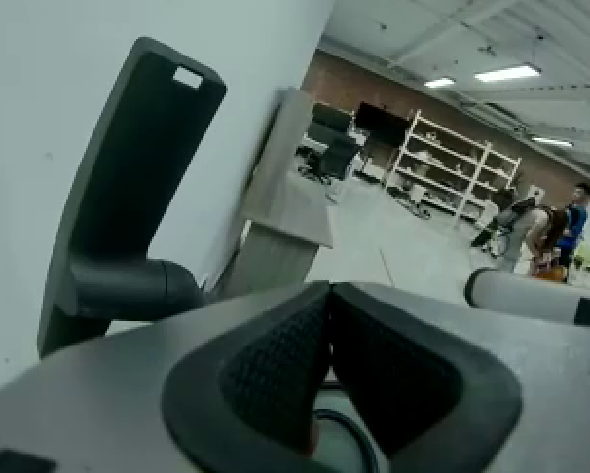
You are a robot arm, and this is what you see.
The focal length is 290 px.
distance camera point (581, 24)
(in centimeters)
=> Estimated at 129 centimeters.
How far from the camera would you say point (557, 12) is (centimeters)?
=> About 133 centimeters.
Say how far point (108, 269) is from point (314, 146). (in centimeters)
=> The distance is about 375 centimeters.
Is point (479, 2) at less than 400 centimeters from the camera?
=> Yes
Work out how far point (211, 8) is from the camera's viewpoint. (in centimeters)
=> It's 35 centimeters away.
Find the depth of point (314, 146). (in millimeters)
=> Looks like 3695 millimeters.
